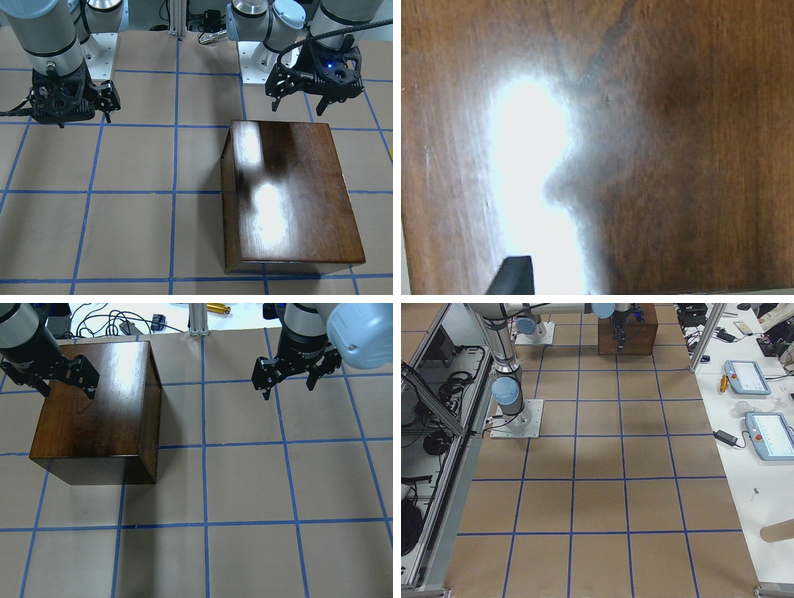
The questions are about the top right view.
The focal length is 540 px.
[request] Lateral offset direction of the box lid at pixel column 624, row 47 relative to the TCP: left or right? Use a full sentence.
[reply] Compared with the jaws, the box lid at pixel column 624, row 47 is off to the left.
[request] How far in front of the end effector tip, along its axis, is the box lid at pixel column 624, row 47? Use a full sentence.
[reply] The box lid at pixel column 624, row 47 lies ahead of the gripper tips, along the gripper axis, by 125mm.
